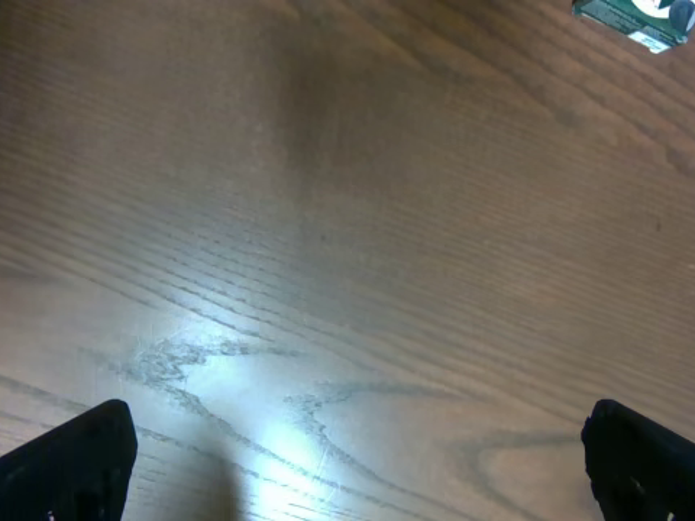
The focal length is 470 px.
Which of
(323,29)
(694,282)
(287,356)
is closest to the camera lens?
(323,29)

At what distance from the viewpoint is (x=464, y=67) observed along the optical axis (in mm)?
273

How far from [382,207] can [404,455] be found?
0.161m

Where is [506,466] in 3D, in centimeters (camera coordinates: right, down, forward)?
(10.7, 14.0, 31.4)

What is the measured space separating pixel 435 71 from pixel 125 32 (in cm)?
17.1

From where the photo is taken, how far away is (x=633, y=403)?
318mm

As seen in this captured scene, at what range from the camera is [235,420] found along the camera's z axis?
290mm

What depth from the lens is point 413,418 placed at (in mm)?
302

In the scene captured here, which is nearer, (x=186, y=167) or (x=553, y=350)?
(x=186, y=167)

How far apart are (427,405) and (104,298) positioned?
0.677ft

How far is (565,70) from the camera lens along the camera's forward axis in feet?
0.917

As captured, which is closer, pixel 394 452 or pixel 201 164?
pixel 201 164

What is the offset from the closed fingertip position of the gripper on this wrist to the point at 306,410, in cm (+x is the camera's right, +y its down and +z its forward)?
(-2.6, 6.0, 19.8)

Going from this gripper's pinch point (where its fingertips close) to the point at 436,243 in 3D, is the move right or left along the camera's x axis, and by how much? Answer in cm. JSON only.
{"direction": "right", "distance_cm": 5.4}

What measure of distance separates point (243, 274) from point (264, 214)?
1.45 inches

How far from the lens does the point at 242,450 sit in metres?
0.293

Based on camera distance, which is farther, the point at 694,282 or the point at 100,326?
the point at 694,282

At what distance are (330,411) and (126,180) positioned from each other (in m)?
0.182

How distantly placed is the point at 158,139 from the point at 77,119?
4.3cm

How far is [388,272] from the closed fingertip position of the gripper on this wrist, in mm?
195

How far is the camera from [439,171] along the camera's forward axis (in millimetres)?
281

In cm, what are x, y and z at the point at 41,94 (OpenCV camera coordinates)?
(-16.4, -8.9, 25.1)

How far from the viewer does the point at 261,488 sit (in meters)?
0.298

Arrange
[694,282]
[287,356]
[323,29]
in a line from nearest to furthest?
[323,29]
[287,356]
[694,282]

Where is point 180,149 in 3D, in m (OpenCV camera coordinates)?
(-0.093, -0.062, 0.263)

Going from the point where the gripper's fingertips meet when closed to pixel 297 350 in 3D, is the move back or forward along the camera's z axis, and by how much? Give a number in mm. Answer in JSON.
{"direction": "forward", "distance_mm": 192}

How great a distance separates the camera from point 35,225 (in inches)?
10.26
